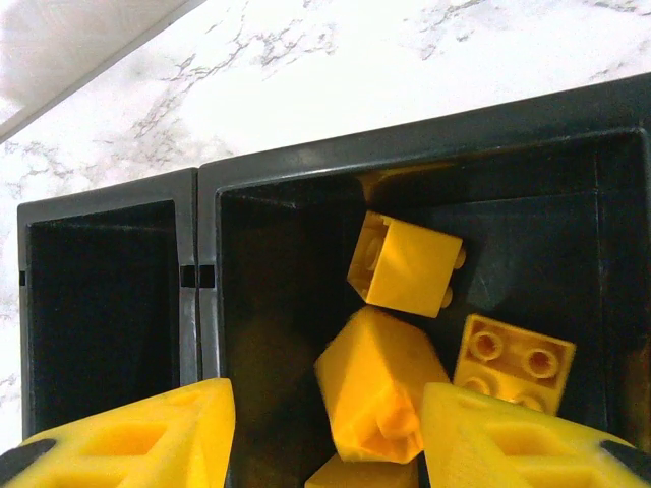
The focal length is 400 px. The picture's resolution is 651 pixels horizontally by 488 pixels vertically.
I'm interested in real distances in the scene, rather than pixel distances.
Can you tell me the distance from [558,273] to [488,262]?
23 millimetres

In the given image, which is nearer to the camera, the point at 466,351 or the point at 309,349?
the point at 466,351

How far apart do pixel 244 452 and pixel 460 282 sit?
0.320 ft

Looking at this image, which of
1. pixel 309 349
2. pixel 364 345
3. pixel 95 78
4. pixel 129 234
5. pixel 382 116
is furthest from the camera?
pixel 95 78

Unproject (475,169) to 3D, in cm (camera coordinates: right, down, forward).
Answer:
(3.6, -1.9, 9.6)

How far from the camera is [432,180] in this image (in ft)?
0.35

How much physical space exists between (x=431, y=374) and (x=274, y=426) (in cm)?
5.5

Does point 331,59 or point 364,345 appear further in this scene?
point 331,59

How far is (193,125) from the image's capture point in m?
0.24

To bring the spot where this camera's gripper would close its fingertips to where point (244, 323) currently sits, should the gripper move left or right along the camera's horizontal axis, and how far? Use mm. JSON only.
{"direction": "left", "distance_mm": 26}

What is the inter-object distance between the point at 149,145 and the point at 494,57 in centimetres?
21.1

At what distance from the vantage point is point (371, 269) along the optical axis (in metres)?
0.14

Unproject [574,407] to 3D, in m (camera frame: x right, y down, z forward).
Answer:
(0.085, 0.055, 0.135)

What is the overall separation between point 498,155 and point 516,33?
0.319 feet

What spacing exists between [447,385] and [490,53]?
13.0cm

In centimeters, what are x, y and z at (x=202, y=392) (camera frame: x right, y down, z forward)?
(-2.5, 3.0, 8.2)

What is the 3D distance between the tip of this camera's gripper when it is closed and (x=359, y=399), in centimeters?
2.8

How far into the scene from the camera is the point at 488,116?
0.08 metres

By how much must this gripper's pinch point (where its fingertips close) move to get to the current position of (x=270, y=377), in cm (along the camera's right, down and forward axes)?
(-1.9, 0.7, 4.0)

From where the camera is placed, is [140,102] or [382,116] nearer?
[382,116]

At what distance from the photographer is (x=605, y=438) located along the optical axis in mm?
65

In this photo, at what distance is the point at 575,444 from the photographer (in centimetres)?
6.2

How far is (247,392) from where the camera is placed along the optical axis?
0.12 m

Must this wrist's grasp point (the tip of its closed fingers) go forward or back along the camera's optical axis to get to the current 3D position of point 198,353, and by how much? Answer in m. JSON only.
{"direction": "forward", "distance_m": 0.028}

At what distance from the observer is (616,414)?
126mm

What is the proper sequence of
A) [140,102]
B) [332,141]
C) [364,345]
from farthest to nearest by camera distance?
1. [140,102]
2. [364,345]
3. [332,141]

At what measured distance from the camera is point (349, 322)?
142 mm
